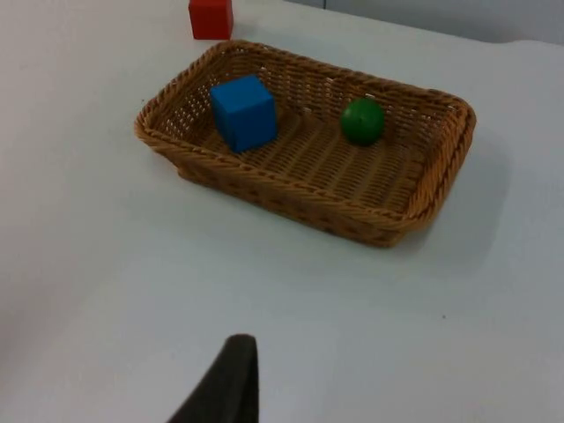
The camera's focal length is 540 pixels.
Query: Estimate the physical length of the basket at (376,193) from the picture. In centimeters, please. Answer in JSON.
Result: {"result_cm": 29.3}
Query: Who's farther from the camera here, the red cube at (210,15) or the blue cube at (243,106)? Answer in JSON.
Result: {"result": "red cube"}
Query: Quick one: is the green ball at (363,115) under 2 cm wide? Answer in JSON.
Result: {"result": false}
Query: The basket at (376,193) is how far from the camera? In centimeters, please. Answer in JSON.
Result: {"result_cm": 50.5}
